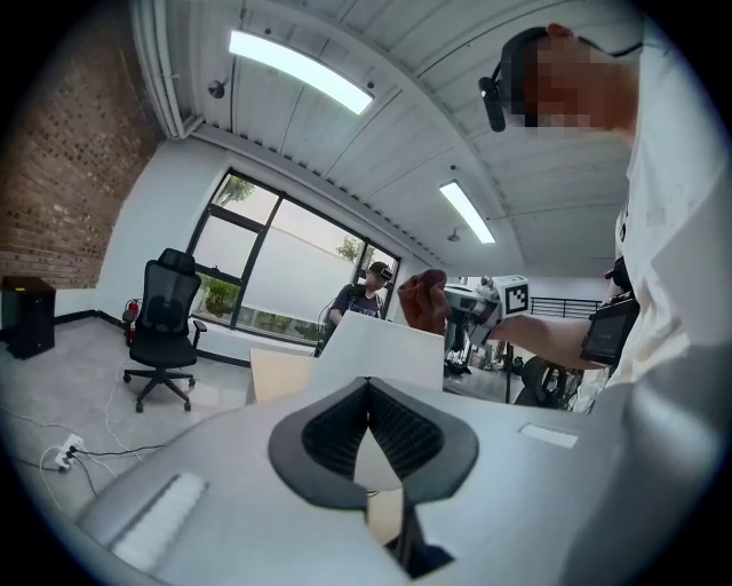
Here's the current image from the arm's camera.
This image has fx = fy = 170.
The depth of the spot at x=240, y=364 is 1.89 metres.
Of the two, the spot at x=438, y=310 and the spot at x=436, y=173, the farther is the spot at x=436, y=173.
The spot at x=404, y=255 is at a depth of 3.60 metres.
Of the spot at x=519, y=230 and the spot at x=496, y=187, the one in front from the camera's view is the spot at x=496, y=187.
The 3D distance between the spot at x=240, y=364 and the spot at x=438, y=310 comes to 2.57 metres.
Judging by eye, the spot at x=331, y=163 is 1.96 metres from the camera.
The distance separating the spot at x=519, y=230 and the spot at x=496, y=187 is roughly 0.94 metres.
In the real scene, the spot at x=404, y=255 and the spot at x=331, y=163 are separated by 2.29 metres, point to point.
